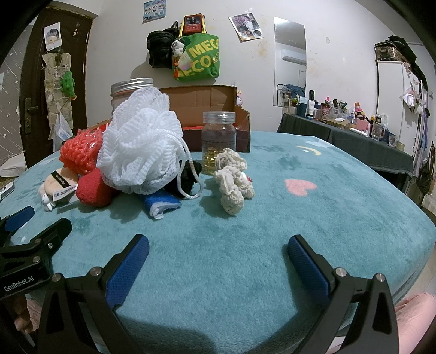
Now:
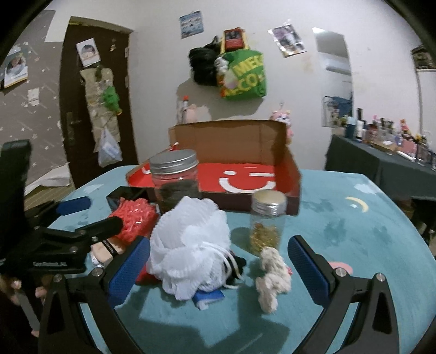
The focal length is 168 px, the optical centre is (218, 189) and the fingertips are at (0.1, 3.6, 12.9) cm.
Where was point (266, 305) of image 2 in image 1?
[230, 203]
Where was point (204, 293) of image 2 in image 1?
[158, 195]
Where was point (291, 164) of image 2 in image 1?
[239, 109]
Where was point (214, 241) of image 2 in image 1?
[168, 129]
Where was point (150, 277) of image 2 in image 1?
[103, 192]
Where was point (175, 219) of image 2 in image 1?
[133, 102]
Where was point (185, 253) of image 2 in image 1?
[139, 129]
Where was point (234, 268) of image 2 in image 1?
[189, 163]
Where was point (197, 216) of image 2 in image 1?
[153, 105]
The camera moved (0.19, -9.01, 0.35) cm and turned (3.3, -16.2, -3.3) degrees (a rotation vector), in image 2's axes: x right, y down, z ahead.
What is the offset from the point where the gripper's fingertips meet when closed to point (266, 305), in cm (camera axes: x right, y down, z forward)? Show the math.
Same point in image 1: (230, 203)
Lens distortion: too large to triangulate
Estimated depth ≈ 11.7 cm
Right of the camera ≈ 4.2 cm
Down from the camera ≈ 10.2 cm
Offset = (right, down, depth) − fingertips = (4.2, 10.2, 11.7) − (0.1, 3.6, 12.9) = (4.1, 6.6, -1.2) cm
If I closed now, would that point be between the fingertips? no
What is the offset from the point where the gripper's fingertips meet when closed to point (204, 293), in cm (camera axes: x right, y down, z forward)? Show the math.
Same point in image 1: (158, 195)
Lens distortion: too large to triangulate
Estimated depth ≈ 14.1 cm
Right of the camera ≈ -1.4 cm
Down from the camera ≈ 10.3 cm
Offset = (right, down, depth) − fingertips = (-1.4, 10.3, 14.1) − (0.1, 3.6, 12.9) = (-1.5, 6.7, 1.2) cm
If I closed now, would that point be between the fingertips? no
